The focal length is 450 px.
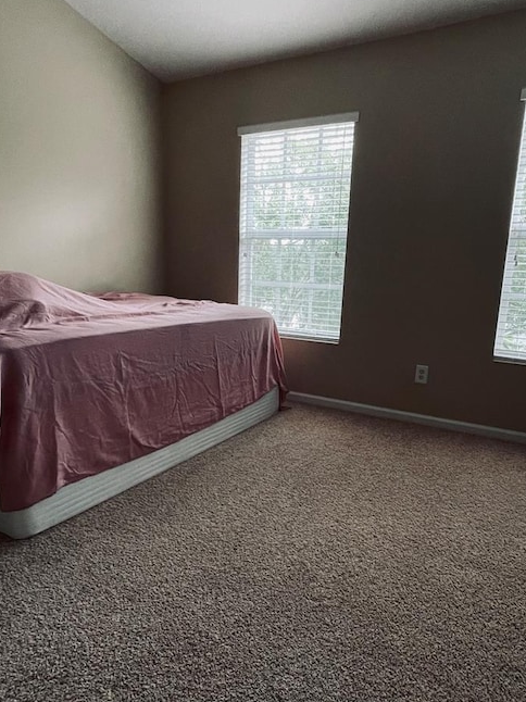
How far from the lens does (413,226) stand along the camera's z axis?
8.82ft

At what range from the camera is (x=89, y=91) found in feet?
9.93

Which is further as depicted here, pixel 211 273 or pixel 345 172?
pixel 211 273

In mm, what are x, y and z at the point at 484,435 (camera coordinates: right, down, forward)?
(1332, 508, 2584)

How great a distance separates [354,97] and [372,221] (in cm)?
76

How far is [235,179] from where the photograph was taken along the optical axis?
10.8 feet

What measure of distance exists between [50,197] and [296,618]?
109 inches

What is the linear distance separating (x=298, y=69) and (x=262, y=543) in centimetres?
290

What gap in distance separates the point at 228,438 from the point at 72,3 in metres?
2.75

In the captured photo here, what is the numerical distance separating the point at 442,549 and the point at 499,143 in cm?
214

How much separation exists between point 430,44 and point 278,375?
2.12 meters

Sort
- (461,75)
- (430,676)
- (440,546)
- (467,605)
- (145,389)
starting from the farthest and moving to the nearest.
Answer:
1. (461,75)
2. (145,389)
3. (440,546)
4. (467,605)
5. (430,676)

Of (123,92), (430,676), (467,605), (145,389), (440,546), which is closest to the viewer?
(430,676)

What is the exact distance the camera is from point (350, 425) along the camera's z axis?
275 cm

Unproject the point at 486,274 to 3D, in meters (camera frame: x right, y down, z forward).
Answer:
(1.28, -0.44, 2.50)

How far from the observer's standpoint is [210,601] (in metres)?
1.25

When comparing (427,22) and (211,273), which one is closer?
(427,22)

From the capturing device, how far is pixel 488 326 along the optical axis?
2.53m

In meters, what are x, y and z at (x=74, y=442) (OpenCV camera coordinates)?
(-0.68, 0.34, 1.65)

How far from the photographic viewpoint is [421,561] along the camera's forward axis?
142 cm

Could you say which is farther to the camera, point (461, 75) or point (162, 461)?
point (461, 75)

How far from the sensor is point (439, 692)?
0.95 metres

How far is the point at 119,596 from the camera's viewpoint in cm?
128
